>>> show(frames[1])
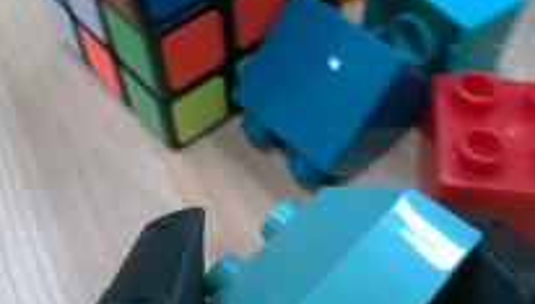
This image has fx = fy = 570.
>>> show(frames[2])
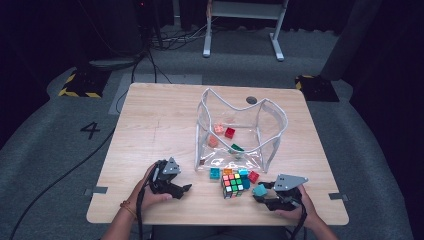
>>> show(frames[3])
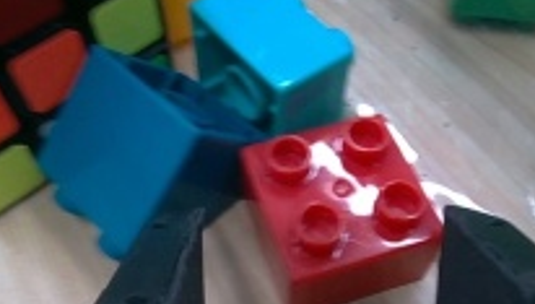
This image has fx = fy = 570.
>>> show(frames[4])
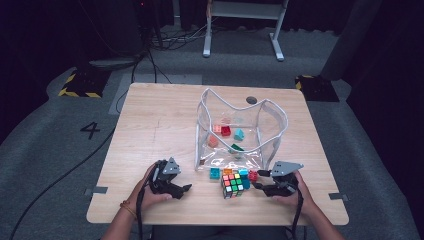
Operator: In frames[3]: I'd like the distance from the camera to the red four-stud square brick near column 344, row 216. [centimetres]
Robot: roughly 10.2 cm
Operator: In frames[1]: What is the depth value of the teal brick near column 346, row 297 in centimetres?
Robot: roughly 7.1 cm
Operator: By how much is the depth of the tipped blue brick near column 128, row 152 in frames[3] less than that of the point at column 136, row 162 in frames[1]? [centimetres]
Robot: 3.1 cm
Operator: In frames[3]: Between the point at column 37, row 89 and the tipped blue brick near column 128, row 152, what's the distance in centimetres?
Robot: roughly 2.2 cm
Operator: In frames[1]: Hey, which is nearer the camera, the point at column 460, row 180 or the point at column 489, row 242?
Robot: the point at column 489, row 242
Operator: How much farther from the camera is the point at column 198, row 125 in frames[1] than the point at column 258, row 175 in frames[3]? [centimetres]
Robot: 2.9 cm
